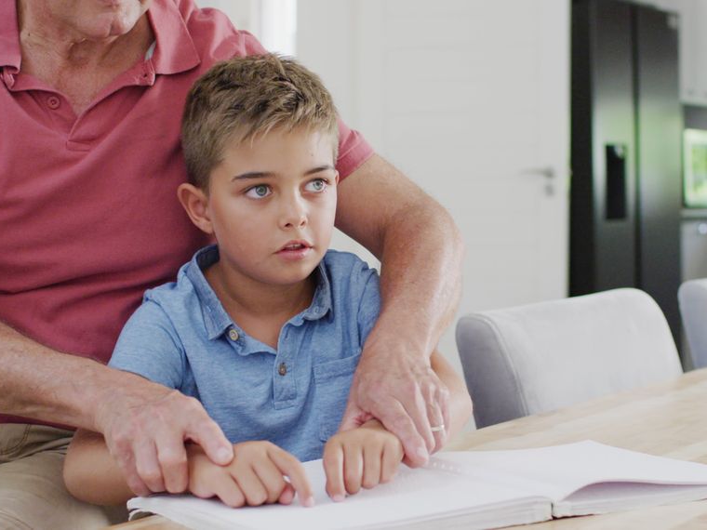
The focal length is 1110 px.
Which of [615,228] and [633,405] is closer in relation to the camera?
[633,405]

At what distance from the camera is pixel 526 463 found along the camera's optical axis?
1.05 metres

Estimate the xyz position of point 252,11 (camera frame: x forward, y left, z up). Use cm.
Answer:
(390, 35, 89)

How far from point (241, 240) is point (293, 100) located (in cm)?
18

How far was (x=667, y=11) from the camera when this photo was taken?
544 centimetres

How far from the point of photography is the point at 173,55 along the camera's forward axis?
151 cm

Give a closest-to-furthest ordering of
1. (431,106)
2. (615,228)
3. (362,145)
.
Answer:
(362,145), (431,106), (615,228)

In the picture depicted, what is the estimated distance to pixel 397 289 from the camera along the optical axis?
1374 millimetres

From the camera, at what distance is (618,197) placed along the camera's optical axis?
520 cm

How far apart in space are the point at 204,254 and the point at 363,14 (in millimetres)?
2761

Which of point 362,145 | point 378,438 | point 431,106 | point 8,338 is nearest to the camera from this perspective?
point 378,438

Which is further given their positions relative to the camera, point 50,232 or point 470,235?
point 470,235

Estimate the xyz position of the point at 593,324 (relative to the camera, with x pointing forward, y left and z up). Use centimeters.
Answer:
(170, -37, -9)

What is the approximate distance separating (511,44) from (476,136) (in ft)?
1.21

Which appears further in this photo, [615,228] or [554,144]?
[615,228]

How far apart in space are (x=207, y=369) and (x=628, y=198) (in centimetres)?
415

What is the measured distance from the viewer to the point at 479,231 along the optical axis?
4.20 meters

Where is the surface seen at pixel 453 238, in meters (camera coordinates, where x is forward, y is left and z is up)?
(1.50, -0.14, 0.04)

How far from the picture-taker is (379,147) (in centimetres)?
411

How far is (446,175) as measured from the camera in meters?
4.18

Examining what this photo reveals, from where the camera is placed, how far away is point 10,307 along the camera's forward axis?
1440 mm

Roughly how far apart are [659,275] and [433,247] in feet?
13.9

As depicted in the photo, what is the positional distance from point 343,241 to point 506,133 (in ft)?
2.54
